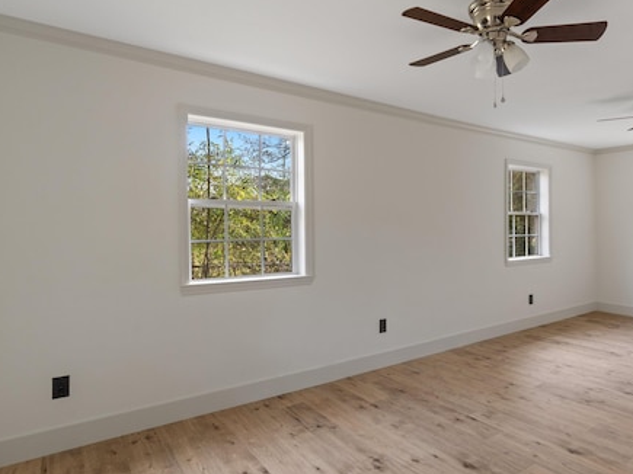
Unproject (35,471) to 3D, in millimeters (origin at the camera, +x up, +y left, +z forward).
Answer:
(-1279, 1496, 2489)

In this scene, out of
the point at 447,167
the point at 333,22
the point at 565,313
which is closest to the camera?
the point at 333,22

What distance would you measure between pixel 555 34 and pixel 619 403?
2638 mm

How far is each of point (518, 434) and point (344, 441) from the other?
1110 mm

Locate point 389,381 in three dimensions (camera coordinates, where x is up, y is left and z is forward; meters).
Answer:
(-1.24, -0.64, 3.50)

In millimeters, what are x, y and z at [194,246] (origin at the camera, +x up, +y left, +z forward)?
(-73, 866, 3218)

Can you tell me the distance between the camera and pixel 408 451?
7.86ft

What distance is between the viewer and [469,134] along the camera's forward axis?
14.8 feet

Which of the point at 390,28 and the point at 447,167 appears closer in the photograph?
the point at 390,28

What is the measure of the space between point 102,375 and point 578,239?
5920 mm

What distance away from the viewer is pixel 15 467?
2542 millimetres

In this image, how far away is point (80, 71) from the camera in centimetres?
275

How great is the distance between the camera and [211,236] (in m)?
3.26

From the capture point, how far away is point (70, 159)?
273cm

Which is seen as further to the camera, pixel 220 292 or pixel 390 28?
pixel 220 292

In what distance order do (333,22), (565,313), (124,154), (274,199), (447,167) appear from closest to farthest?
(333,22)
(124,154)
(274,199)
(447,167)
(565,313)

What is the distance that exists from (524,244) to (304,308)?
3380mm

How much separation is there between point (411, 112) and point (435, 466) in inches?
122

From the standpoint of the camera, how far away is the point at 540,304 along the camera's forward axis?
518 centimetres

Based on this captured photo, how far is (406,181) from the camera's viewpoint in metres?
4.04

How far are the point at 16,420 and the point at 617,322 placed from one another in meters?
6.28

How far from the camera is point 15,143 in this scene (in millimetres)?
2604

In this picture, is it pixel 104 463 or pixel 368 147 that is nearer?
pixel 104 463
